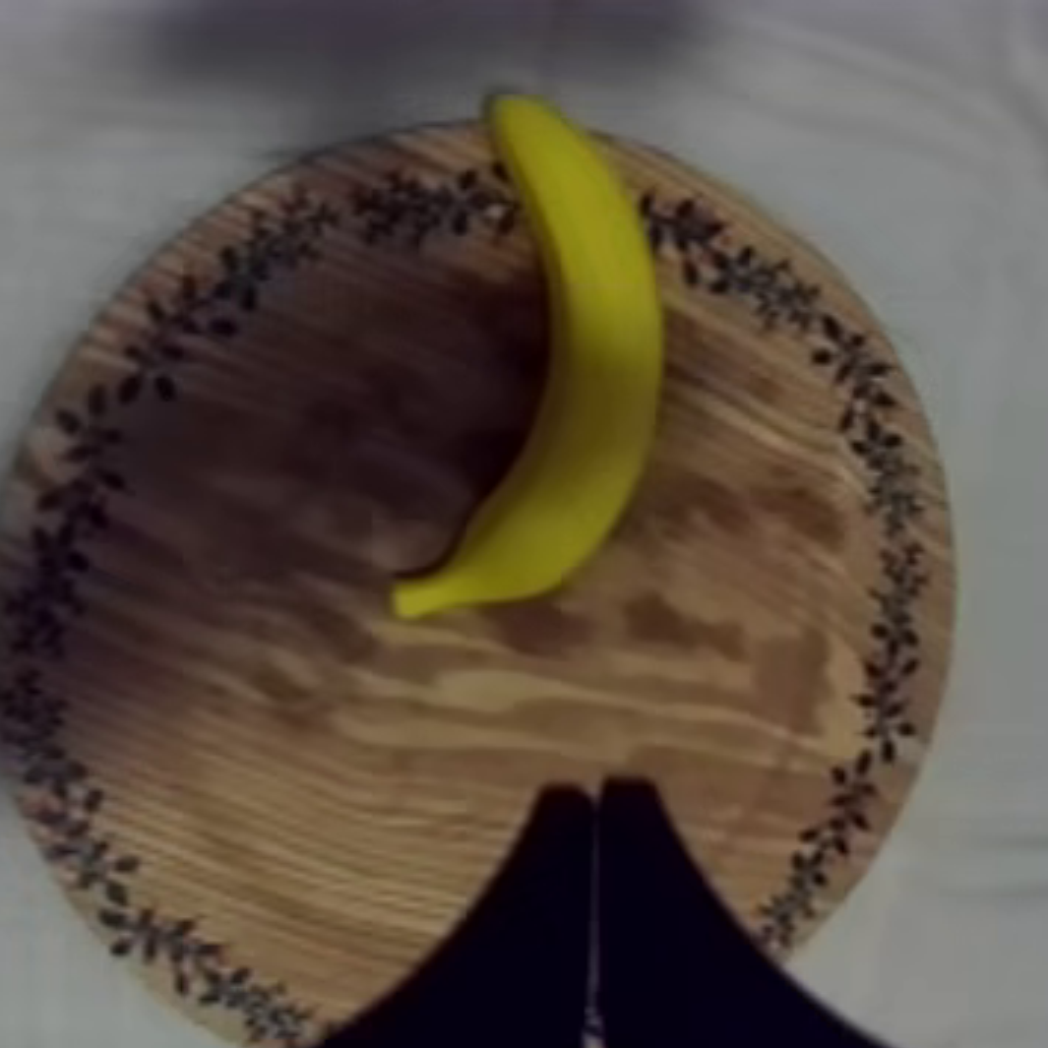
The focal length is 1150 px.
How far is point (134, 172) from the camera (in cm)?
28.2
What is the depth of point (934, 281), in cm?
37.2
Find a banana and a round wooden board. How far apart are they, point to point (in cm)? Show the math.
Banana: pixel (541, 521), depth ≈ 31.2 cm
Round wooden board: pixel (287, 754), depth ≈ 32.6 cm
Gap across the image ≈ 10.3 cm
Depth gap = 32.6 - 31.2 = 1.4 cm
Total distance = √(gap across the image² + depth gap²) = √(10.3² + 1.4²) = 10.4 cm
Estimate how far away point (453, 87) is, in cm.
30.8
